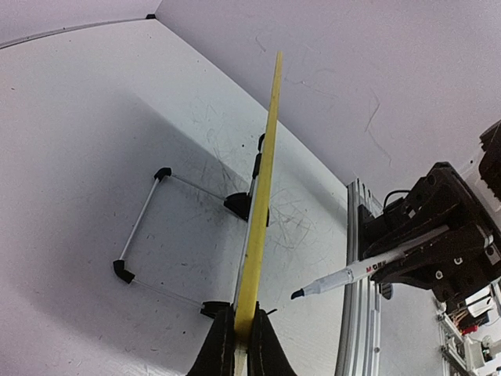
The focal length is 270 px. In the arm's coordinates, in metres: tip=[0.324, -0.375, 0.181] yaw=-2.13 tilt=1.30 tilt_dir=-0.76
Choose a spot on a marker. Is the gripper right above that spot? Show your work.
Marker: pixel (357, 270)
Where the gripper would land: (131, 352)
Gap right in the picture ~ 0.067 m
Gap up in the picture ~ 0.031 m
Picture right, in the arm's axes = (cos(yaw), sin(yaw)) = (cos(-2.13), sin(-2.13)) = (-0.531, -0.848)
Picture up, in the arm's axes = (-sin(yaw), cos(yaw)) = (0.848, -0.531)
Move = gap right * picture right + gap up * picture up = 0.067 * (-0.531, -0.848) + 0.031 * (0.848, -0.531) = (-0.009, -0.073) m
Goal = tip + move = (0.324, -0.375) + (-0.009, -0.073) = (0.315, -0.448) m
Distance to move = sqrt((-0.009)**2 + (-0.073)**2) = 0.074 m
Lined up (within 0.02 m)? 0.074 >= 0.02, so no
